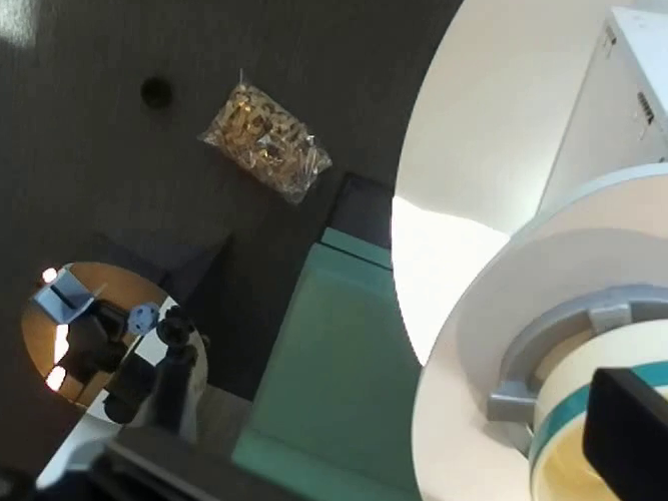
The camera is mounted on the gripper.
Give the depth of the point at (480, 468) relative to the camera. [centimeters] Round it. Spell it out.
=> forty-four centimetres
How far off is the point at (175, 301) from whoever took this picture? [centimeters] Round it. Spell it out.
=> one hundred fifty centimetres
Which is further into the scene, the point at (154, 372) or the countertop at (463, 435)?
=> the point at (154, 372)
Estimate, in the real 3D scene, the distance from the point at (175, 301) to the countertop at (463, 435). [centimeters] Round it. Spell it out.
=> one hundred fifteen centimetres
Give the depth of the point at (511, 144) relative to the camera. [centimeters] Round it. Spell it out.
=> eighty centimetres
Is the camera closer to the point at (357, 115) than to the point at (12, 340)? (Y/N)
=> Y
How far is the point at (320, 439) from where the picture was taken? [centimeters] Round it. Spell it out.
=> one hundred forty-four centimetres
